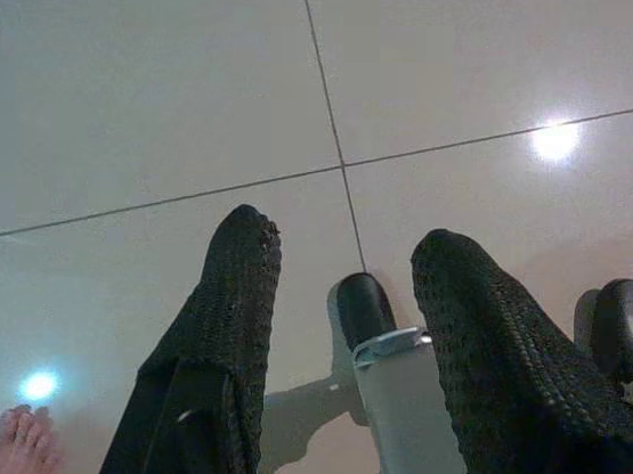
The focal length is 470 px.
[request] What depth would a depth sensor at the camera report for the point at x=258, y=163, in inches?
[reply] 26.0 inches
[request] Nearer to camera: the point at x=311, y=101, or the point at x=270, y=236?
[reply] the point at x=270, y=236
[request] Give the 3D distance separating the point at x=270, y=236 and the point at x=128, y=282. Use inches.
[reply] 24.1 inches
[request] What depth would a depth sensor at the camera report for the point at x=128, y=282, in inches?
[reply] 25.6 inches
